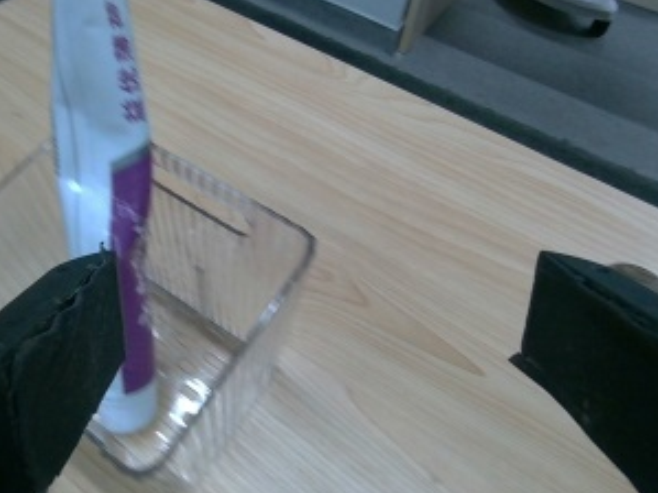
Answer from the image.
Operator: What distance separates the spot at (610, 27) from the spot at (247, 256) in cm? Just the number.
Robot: 184.3
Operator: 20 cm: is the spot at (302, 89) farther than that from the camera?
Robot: yes
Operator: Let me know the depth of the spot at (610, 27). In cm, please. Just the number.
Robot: 161.5
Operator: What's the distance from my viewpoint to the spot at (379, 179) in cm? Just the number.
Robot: 33.7
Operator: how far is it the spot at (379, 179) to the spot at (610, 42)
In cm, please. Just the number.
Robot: 159.6
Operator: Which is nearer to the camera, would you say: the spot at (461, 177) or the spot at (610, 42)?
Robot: spot at (461, 177)
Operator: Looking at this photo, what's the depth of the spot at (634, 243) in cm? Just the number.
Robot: 33.4
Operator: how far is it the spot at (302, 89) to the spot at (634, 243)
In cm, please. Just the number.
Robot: 25.8
